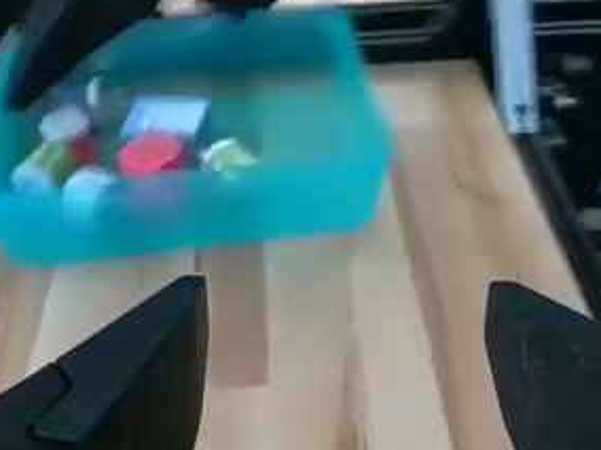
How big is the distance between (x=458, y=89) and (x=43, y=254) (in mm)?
351

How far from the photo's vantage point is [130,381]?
71 mm

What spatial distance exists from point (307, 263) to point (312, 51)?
21.0cm

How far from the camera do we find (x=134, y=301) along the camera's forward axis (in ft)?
1.351

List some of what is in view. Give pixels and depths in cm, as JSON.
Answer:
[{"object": "green tray", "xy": [235, 208], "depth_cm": 41.5}]

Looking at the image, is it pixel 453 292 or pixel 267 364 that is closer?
pixel 267 364

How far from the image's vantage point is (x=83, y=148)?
0.479 metres

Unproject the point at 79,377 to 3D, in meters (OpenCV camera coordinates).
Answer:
(-0.023, 0.016, 0.072)

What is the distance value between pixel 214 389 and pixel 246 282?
76 millimetres

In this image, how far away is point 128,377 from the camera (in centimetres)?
7.2

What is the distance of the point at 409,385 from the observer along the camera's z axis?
0.367m

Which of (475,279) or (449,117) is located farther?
(449,117)

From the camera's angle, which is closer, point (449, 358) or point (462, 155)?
point (449, 358)

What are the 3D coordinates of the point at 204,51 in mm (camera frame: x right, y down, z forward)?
(-79, -142, 554)

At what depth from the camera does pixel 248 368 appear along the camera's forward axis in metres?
0.376

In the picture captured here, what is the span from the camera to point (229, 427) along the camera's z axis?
35.1cm

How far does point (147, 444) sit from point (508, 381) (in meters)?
0.052

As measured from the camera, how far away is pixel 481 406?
359mm
